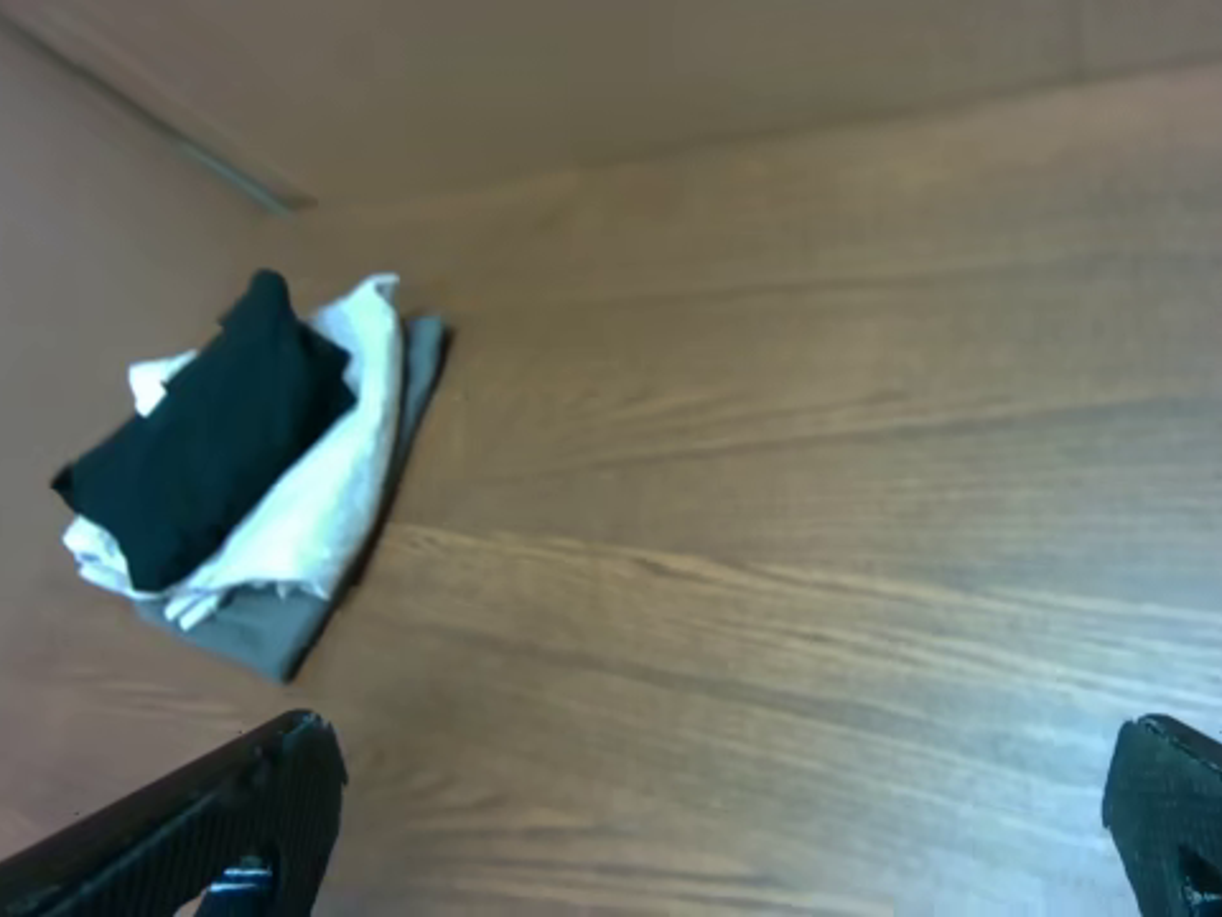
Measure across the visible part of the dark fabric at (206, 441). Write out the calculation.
Physical size ≈ 21.2 cm
Edges: (113, 535), (314, 333)
Size in pixels = sqrt((314 - 113)^2 + (535 - 333)^2) = 285 px
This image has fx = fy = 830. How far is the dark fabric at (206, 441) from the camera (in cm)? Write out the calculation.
Depth = focal length * physical size / size in pixels = 830 * 21.2 / 285 = 61.7 cm
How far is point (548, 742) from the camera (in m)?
0.506
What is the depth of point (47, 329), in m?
0.828
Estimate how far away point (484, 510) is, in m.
0.620
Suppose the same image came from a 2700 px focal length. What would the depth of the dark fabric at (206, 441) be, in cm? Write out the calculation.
Depth = focal length * physical size / size in pixels = 2700 * 21.2 / 285 = 200.8 cm
